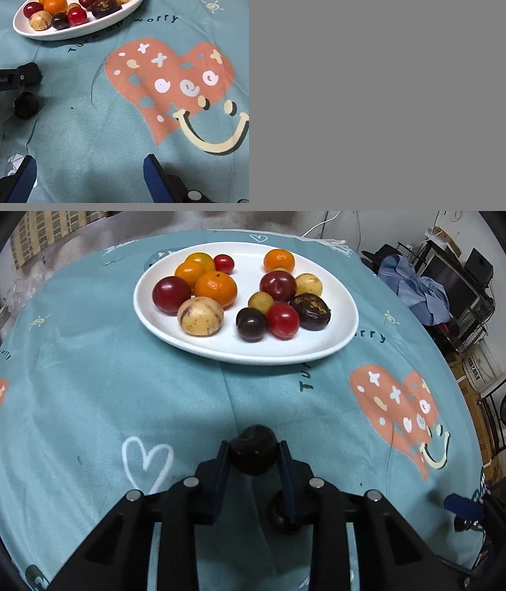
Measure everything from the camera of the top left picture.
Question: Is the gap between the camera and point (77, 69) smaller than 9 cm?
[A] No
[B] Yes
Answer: [A]

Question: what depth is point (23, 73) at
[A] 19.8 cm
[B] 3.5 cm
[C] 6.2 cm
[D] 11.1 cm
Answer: [A]

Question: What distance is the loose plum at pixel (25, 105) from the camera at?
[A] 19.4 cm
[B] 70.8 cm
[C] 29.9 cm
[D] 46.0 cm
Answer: [A]

